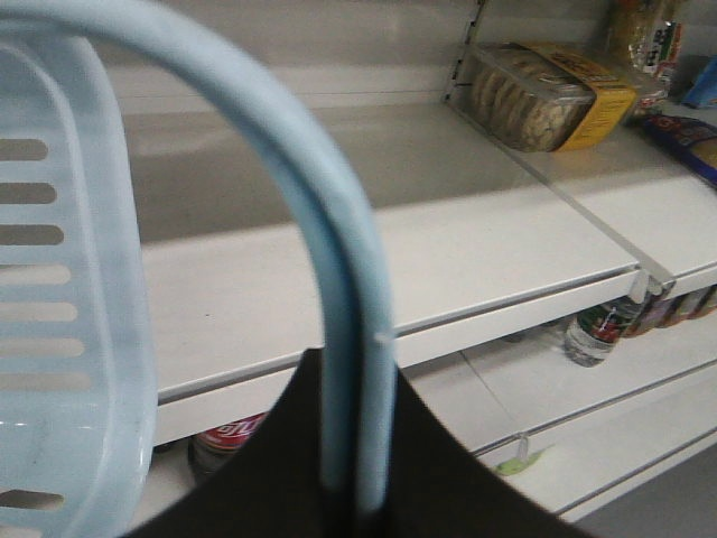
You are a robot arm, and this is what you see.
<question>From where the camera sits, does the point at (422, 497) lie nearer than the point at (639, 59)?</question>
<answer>yes</answer>
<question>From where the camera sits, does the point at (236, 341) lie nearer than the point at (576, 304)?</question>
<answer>yes</answer>
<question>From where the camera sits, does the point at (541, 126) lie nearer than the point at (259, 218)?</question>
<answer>no</answer>
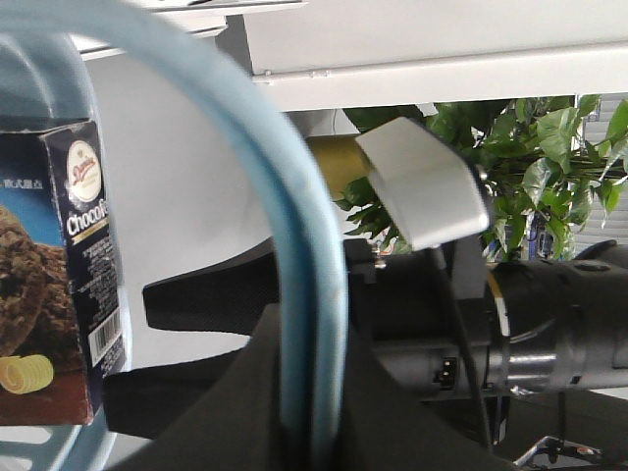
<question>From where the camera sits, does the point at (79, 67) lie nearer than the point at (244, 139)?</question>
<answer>no</answer>
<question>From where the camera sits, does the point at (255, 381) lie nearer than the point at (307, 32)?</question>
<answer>yes</answer>
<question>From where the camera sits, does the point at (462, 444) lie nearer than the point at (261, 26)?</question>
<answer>yes</answer>
